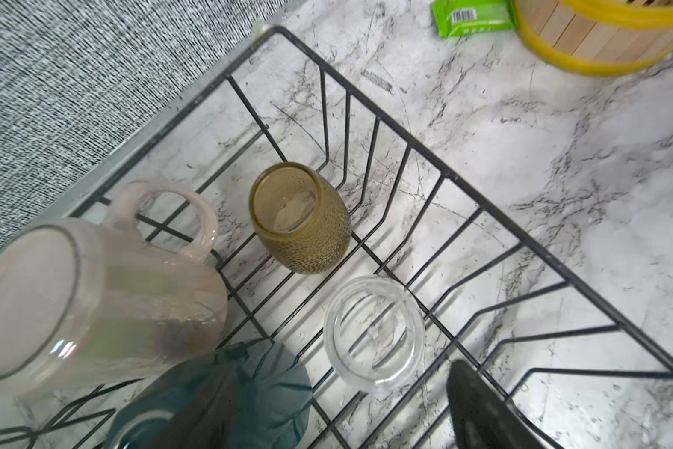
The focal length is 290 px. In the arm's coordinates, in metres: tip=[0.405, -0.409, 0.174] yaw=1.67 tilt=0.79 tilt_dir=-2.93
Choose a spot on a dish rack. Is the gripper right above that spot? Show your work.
Dish rack: at (368, 251)
Going straight down, the gripper lands at: (356, 337)
Error right in the image ≈ 0.013 m
Error up in the image ≈ 0.065 m
Image right, in the arm's axes = (cos(yaw), sin(yaw)) = (cos(1.67), sin(1.67)) = (-0.099, 0.995)
Image up, in the arm's axes = (-sin(yaw), cos(yaw)) = (-0.995, -0.099)
Move = error right * image right + error up * image up = 0.013 * (-0.099, 0.995) + 0.065 * (-0.995, -0.099) = (-0.066, 0.006) m
New position = tip + move = (0.405, -0.409) + (-0.066, 0.006) = (0.339, -0.403) m
Length of the move = sqrt((-0.066)^2 + 0.006^2) = 0.066 m
Lined up (within 0.02 m)? 0.066 >= 0.02, so no
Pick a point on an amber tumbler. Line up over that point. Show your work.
Amber tumbler: at (299, 215)
Going straight down, the gripper lands at: (356, 337)
Error right in the image ≈ -0.029 m
Error up in the image ≈ 0.072 m
Image right, in the arm's axes = (cos(yaw), sin(yaw)) = (cos(1.67), sin(1.67)) = (-0.099, 0.995)
Image up, in the arm's axes = (-sin(yaw), cos(yaw)) = (-0.995, -0.099)
Move = error right * image right + error up * image up = -0.029 * (-0.099, 0.995) + 0.072 * (-0.995, -0.099) = (-0.069, -0.036) m
New position = tip + move = (0.405, -0.409) + (-0.069, -0.036) = (0.336, -0.445) m
Length of the move = sqrt((-0.069)^2 + (-0.036)^2) = 0.078 m
Lined up before moving (within 0.02 m)? 0.078 >= 0.02, so no
